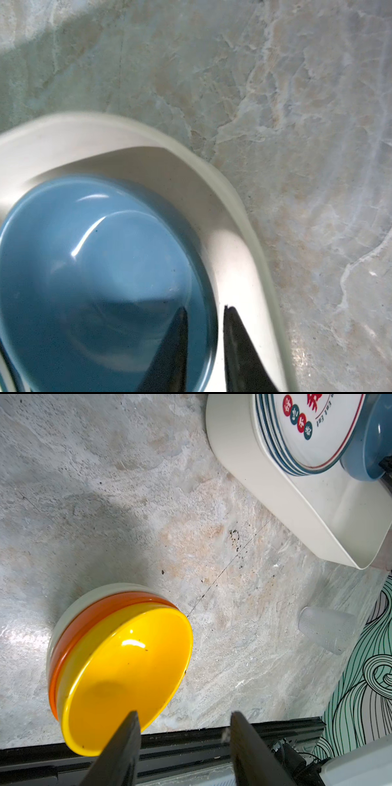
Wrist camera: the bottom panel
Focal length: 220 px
Operator: Distance from the spot at pixel (291, 699) to the yellow bowl at pixel (127, 675) in centimetres? Answer in JSON.
Robot: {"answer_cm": 49.1}
Operator: Camera-to-yellow bowl at pixel (127, 675) range in centimetres? Answer in JSON.
Robot: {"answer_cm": 19.5}
Operator: Camera distance of the spot at pixel (372, 645) in centimetres? Answer in JSON.
Robot: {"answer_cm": 73.3}
Operator: Looking at this photo, is the spot at pixel (133, 527) or the spot at pixel (203, 624) farther from where the picture was taken? Answer in JSON.
Robot: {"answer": "spot at pixel (203, 624)"}
Operator: What is the depth value of the spot at pixel (330, 484) in centimetres? Answer in JSON.
Robot: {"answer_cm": 38.9}
Operator: dist the spot at pixel (239, 728) to the spot at pixel (330, 484) in centimetres? Answer in JSON.
Robot: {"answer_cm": 43.0}
